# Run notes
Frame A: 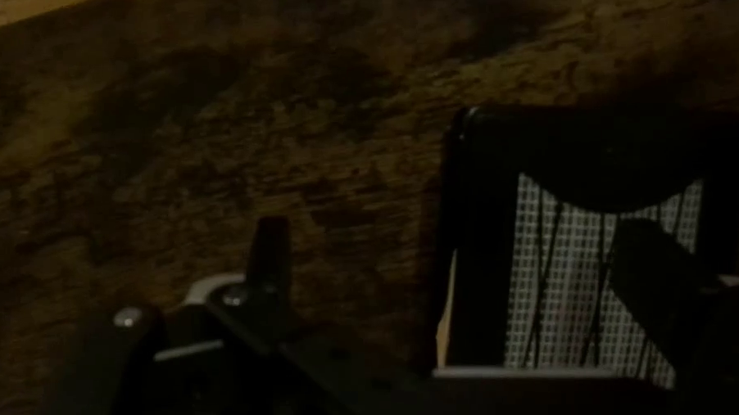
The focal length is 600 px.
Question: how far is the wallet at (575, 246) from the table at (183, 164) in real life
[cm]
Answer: roughly 12.8 centimetres

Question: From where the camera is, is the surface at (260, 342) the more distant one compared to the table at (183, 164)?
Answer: no

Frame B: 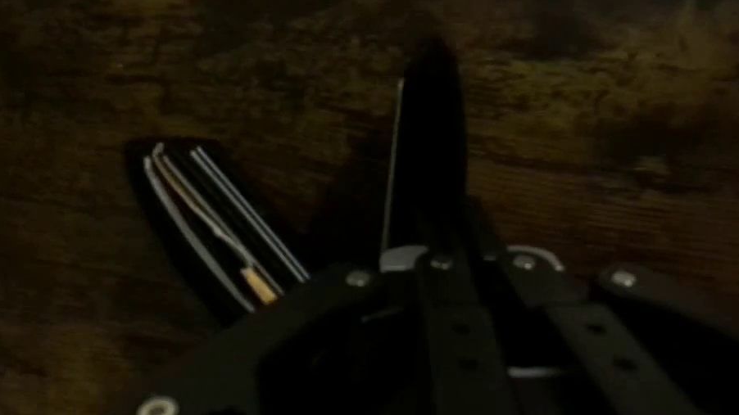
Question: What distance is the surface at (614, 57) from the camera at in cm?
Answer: Estimated at 22.6 centimetres.

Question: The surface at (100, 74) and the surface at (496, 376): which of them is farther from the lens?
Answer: The surface at (100, 74) is deeper.

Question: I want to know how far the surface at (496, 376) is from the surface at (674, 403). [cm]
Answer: Just about 2.3 centimetres.

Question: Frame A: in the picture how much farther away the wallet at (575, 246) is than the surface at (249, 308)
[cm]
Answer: Approximately 6.8 centimetres.

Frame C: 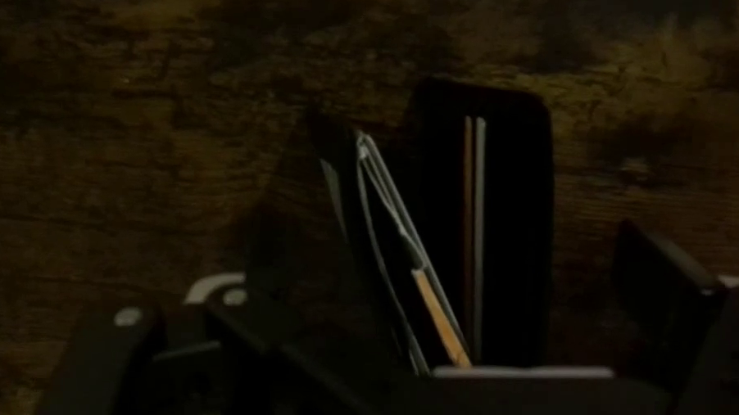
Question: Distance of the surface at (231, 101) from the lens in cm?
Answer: It's roughly 24.5 centimetres from the lens.

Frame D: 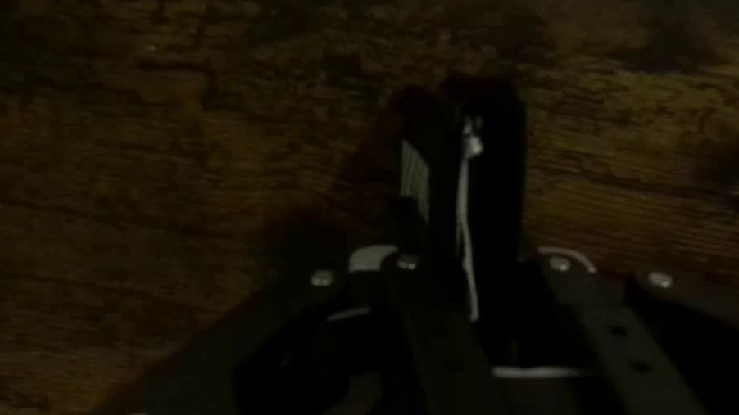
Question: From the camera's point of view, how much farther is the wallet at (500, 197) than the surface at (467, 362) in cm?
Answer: The wallet at (500, 197) is farther by 4.3 centimetres.

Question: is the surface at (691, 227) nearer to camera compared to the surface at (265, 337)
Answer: no

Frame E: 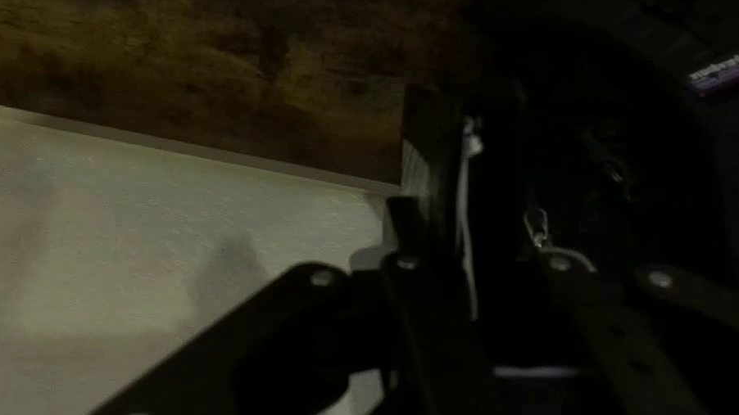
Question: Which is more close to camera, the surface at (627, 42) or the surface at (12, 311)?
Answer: The nearer one is the surface at (627, 42).

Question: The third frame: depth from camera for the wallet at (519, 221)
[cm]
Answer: About 25.6 centimetres.

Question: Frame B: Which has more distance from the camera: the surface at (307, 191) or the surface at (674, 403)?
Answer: It would be the surface at (307, 191).

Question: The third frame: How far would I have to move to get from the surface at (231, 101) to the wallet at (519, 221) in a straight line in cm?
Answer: Approximately 13.0 centimetres.

